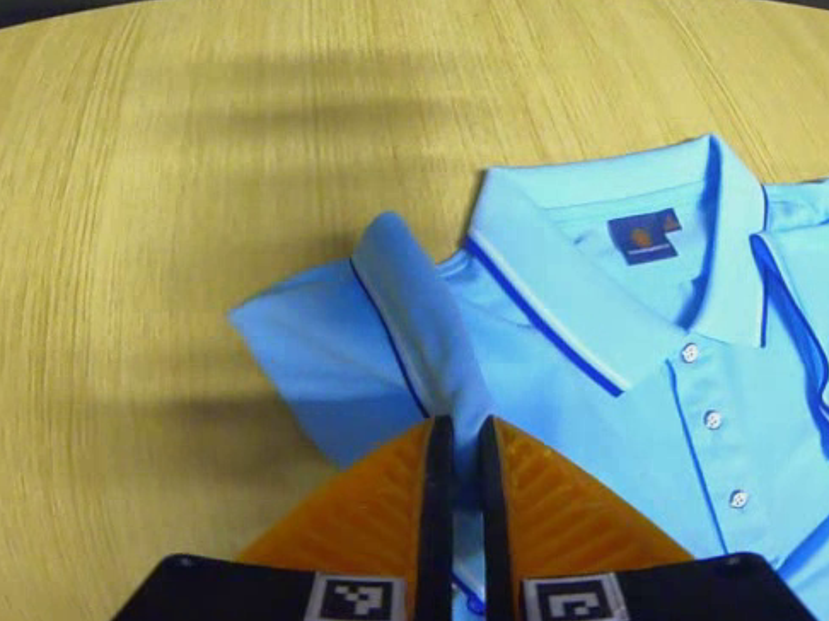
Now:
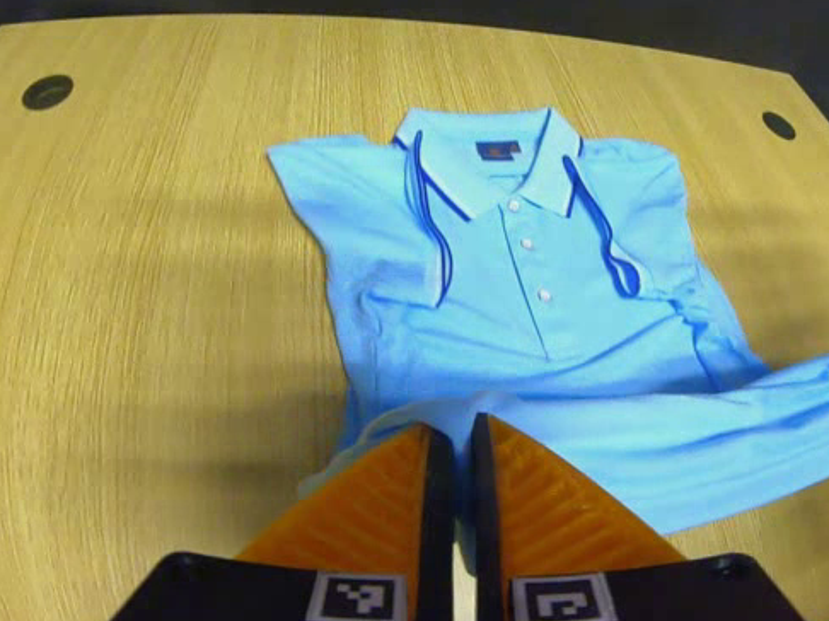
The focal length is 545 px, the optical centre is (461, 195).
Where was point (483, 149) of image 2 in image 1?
[622, 235]
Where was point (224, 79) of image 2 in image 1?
[143, 128]
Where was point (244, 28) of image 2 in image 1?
[174, 18]
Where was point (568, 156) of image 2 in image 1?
[756, 231]
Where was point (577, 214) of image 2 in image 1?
[774, 337]
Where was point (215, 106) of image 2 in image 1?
[132, 192]
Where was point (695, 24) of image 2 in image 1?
out of view
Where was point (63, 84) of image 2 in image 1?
out of view
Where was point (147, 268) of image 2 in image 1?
[101, 539]
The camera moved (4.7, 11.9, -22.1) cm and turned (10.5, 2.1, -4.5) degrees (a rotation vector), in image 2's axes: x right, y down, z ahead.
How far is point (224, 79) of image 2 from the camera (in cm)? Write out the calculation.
In image 1: (143, 128)
Lens distortion: too large to triangulate
Depth by eye: about 48.0 cm
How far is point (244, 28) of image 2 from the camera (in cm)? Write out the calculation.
In image 1: (174, 18)
Lens distortion: too large to triangulate
Depth by eye: about 54.1 cm
